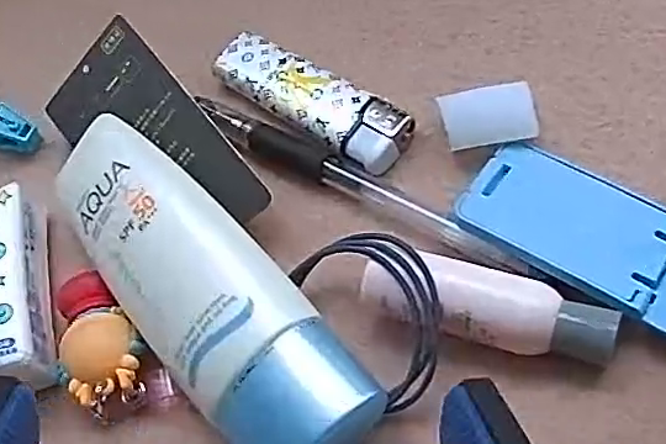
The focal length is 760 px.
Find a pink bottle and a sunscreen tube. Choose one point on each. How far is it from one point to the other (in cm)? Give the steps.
Pink bottle: pixel (480, 311), depth: about 19.0 cm
Sunscreen tube: pixel (207, 297), depth: about 20.8 cm
Gap across the image: about 7.2 cm
Depth gap = 20.8 - 19.0 = 1.8 cm
Straight-line distance = sqrt(gap across the image^2 + depth gap^2) = sqrt(7.2^2 + 1.8^2) = 7.4 cm
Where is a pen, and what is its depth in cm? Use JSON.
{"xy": [355, 180], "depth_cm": 23.8}
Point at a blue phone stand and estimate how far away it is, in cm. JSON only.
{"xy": [590, 242], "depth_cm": 19.3}
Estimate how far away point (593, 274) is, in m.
0.187
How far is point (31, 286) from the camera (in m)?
0.255
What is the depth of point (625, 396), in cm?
17.8
